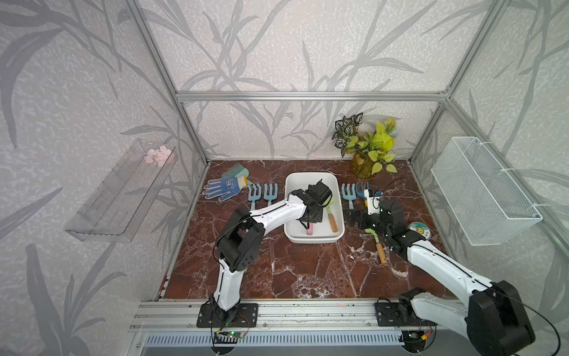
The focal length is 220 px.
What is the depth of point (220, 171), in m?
1.178
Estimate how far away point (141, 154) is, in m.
0.787
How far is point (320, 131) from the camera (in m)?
1.136
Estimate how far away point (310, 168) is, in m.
1.193
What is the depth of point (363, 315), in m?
0.763
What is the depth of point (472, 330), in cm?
43.5
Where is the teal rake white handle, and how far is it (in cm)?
(254, 198), 106.2 cm
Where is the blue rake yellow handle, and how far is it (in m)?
(357, 185), 1.096 m
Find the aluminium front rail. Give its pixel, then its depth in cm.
(358, 314), 76.7 cm
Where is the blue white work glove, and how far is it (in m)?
(223, 189), 1.100 m
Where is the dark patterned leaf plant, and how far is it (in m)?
(345, 128), 1.056 m
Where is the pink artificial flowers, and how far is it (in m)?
(161, 156), 0.768 m
